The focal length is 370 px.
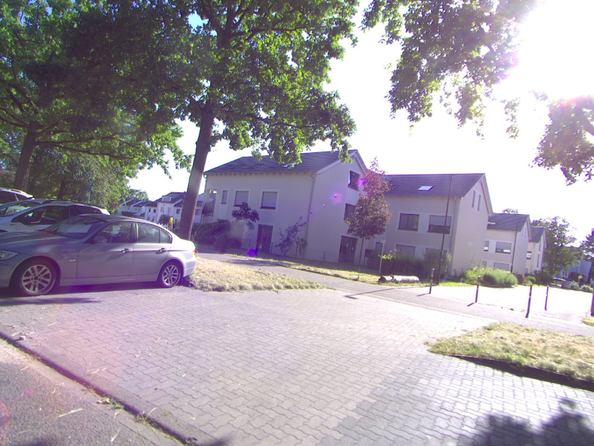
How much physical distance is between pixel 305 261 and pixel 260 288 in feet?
54.7

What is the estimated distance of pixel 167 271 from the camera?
806 cm

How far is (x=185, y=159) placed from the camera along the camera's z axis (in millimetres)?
21849

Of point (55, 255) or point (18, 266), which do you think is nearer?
point (18, 266)

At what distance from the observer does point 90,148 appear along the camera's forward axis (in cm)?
1946

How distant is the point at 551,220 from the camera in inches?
3058

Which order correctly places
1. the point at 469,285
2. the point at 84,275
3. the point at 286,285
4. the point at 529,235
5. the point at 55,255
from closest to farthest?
the point at 55,255, the point at 84,275, the point at 286,285, the point at 469,285, the point at 529,235

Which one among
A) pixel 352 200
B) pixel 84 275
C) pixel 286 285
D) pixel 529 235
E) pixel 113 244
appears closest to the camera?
pixel 84 275

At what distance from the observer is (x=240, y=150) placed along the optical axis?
16.6m

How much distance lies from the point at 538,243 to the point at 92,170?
228 ft

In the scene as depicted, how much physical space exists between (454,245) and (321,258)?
13153 millimetres

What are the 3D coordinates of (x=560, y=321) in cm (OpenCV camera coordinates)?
(838, 302, 1196)

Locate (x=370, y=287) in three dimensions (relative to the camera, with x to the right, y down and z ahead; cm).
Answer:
(277, 237, 1398)

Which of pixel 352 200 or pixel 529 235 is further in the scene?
pixel 529 235

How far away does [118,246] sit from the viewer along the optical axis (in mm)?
6900

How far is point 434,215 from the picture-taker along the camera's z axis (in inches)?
1295

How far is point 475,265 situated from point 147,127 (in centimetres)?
3347

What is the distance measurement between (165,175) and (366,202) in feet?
49.7

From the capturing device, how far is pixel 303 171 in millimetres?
29877

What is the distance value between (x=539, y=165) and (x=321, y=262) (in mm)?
19639

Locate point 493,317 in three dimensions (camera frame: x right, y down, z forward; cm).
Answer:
(566, 263, 1078)

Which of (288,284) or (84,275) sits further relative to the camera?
(288,284)

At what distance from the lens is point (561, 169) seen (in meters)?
11.5
